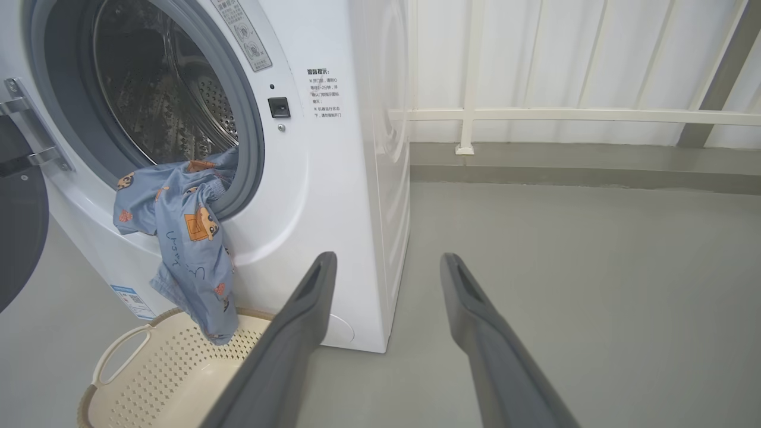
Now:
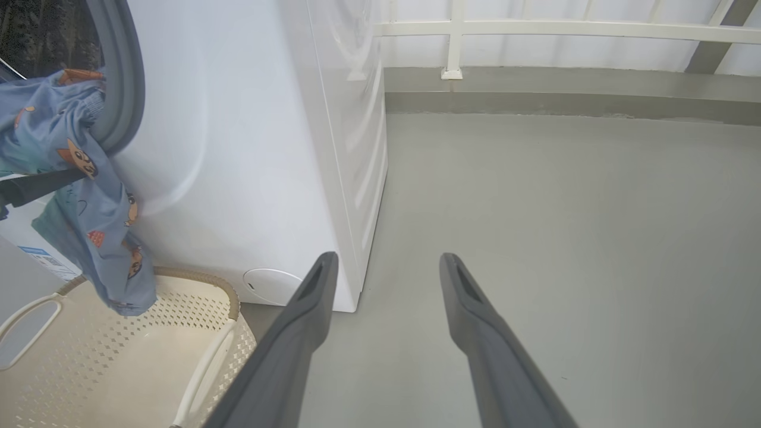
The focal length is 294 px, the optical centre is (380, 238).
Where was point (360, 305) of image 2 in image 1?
[389, 347]
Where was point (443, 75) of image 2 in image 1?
[457, 151]
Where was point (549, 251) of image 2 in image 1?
[554, 304]
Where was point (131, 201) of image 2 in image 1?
[228, 254]
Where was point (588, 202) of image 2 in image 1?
[589, 262]
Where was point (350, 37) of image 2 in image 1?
[392, 143]
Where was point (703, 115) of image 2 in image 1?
[694, 184]
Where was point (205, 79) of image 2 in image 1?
[307, 181]
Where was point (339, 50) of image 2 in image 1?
[386, 156]
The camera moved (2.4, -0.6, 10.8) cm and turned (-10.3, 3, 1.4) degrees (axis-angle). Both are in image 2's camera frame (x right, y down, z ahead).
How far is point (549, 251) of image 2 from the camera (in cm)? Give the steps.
Match in image 1: (554, 304)
Lens distortion: small
Corrected for the turn = (554, 304) rotated by (10.3, -3, -1.4) degrees = (531, 245)
Parallax in x = 531 - 549 = -18 px
Pixels from centre = 531 - 380 = 151 px
Depth = (focal length * move right - pixels from centre * move ahead) / parallax = (294 * 2.4 - 151 * 10.8) / (-18) = (705.6 - 1630.8) / (-18) = -925.2 / (-18) = 51.4 cm
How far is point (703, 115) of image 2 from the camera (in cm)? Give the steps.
Match in image 1: (694, 184)
Lens distortion: too large to triangulate
Estimated depth ≈ 78.6 cm
